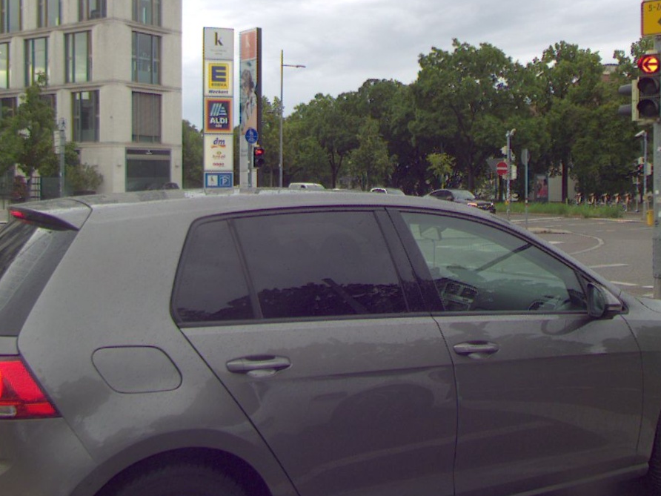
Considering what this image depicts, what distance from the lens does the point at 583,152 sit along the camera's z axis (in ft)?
185

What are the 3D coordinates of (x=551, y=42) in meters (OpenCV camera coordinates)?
(22.11, -19.70, 72.13)

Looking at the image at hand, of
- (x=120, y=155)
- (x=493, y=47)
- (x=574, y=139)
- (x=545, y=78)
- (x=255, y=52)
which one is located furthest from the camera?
(x=545, y=78)

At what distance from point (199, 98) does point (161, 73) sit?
13724 millimetres

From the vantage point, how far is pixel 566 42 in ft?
235

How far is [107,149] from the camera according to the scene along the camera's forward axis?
47317 millimetres

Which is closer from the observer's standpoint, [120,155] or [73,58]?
[120,155]

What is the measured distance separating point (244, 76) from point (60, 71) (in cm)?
1743

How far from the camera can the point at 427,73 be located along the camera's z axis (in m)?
60.4

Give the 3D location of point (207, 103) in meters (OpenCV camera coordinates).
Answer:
(-6.57, -7.44, 38.47)

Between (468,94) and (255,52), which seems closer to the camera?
(255,52)

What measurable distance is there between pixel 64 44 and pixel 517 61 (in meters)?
35.9

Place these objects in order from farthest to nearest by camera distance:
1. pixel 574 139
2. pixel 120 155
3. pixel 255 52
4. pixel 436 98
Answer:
pixel 436 98 → pixel 574 139 → pixel 120 155 → pixel 255 52

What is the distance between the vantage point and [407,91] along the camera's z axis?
6876 centimetres

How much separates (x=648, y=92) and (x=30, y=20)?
46604 mm

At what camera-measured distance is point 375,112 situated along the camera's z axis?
73540 mm

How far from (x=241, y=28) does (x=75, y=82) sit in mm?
15738

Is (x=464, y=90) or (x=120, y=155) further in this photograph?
(x=464, y=90)

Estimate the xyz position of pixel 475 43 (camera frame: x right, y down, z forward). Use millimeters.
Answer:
(12115, -16439, 60120)

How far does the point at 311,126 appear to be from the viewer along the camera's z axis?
73.4 meters

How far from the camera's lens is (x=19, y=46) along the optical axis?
50.9 meters

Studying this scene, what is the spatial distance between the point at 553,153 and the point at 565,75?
9066 millimetres

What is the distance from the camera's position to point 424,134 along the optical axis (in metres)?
74.0
